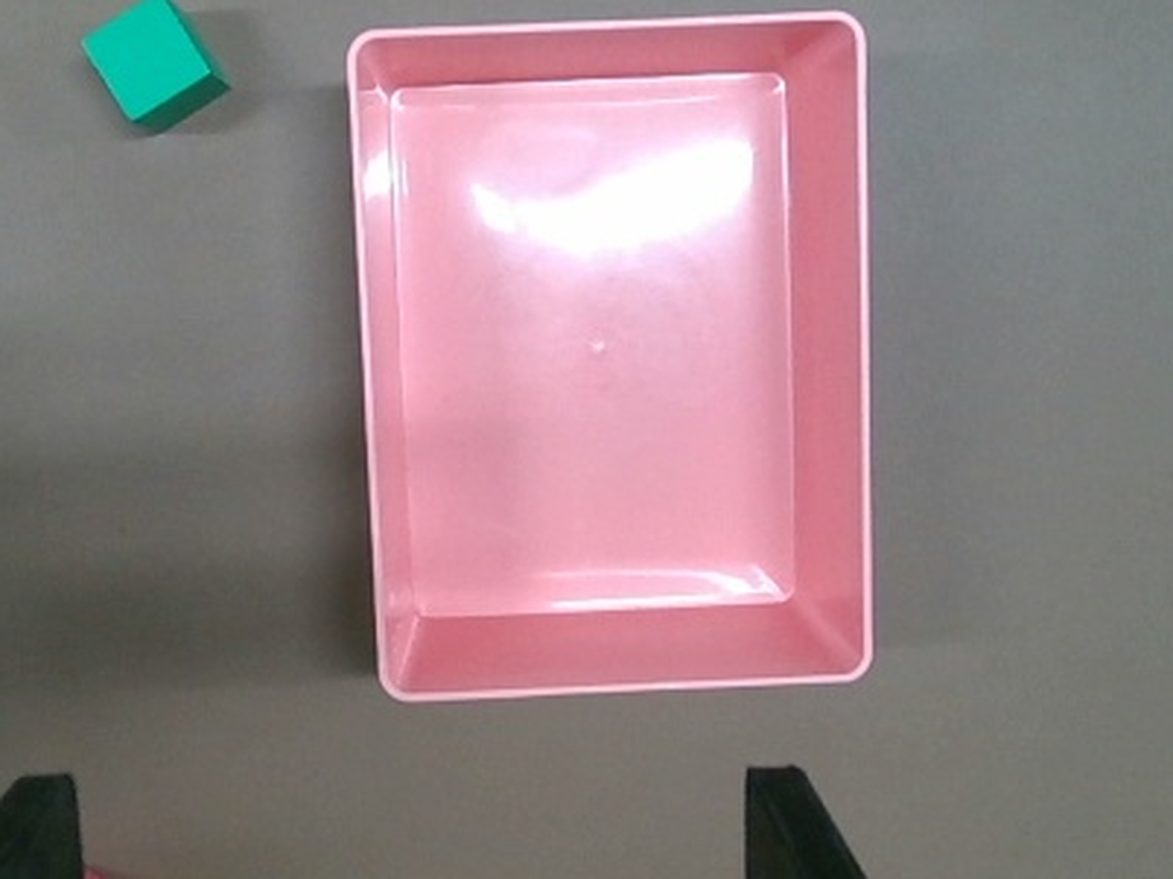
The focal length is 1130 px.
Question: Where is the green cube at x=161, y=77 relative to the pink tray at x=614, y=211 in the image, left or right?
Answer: Left

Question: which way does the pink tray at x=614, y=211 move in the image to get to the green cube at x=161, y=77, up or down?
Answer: Up

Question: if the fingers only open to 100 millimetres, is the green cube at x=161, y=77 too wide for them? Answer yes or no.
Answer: No

